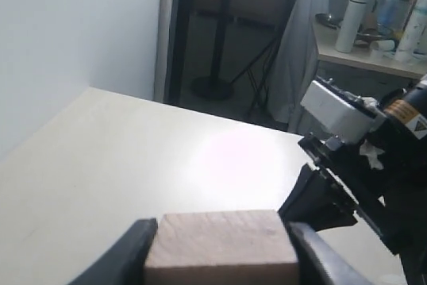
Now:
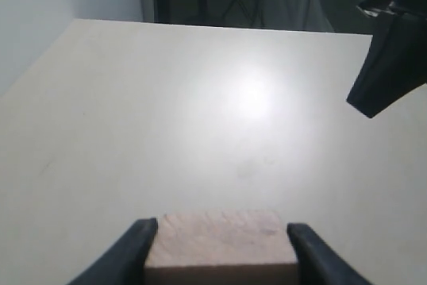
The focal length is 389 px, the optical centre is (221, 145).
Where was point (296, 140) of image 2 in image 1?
hidden
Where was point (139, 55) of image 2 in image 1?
[137, 133]
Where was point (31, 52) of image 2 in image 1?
[43, 117]
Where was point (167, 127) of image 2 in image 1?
[145, 211]
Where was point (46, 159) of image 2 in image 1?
[32, 227]
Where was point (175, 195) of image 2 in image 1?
hidden
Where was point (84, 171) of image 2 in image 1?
[63, 244]
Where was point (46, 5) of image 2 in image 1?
[65, 77]
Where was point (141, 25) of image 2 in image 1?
[146, 103]
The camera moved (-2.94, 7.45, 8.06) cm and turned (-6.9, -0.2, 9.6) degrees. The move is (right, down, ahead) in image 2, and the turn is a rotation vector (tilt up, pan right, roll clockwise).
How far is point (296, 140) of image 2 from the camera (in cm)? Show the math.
Same point in image 1: hidden, so can't triangulate
Estimated depth: about 55.2 cm
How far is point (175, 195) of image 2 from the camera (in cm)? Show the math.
Same point in image 1: hidden, so can't triangulate
Estimated depth: about 46.2 cm
